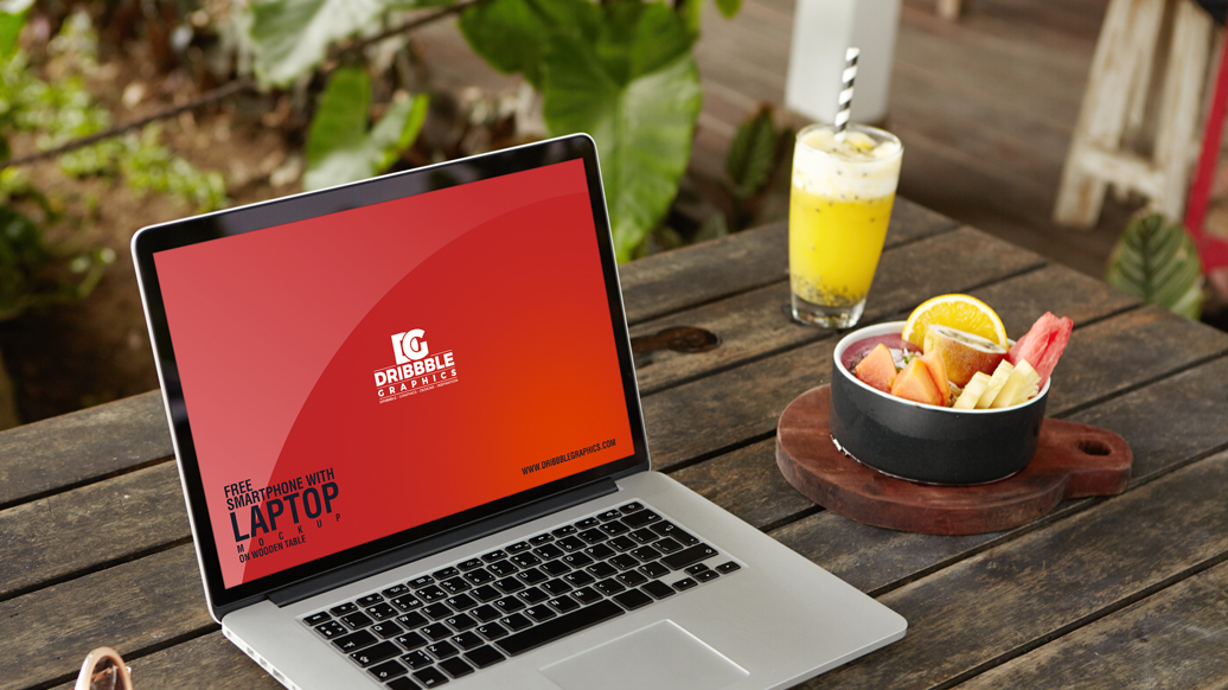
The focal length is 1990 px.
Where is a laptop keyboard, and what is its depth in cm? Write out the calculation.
Position in the image: (519, 599)
Edges: (340, 650), (708, 543)
Apparent size = √((708 - 340)² + (650 - 543)²) = 383 px
Actual size ≈ 24.9 cm
Depth = focal length × actual size / apparent size = 1990 × 24.9 / 383 = 129.4 cm
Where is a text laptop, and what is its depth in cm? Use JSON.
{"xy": [462, 483], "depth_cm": 136.1}
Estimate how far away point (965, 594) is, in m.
1.344
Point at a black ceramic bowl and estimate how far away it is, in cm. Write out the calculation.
Position in the image: (929, 428)
Edges: (830, 403), (1035, 454)
Apparent size = √((1035 - 830)² + (454 - 403)²) = 211 px
Actual size ≈ 15.1 cm
Depth = focal length × actual size / apparent size = 1990 × 15.1 / 211 = 142.4 cm
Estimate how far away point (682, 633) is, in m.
1.273
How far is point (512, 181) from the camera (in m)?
1.379
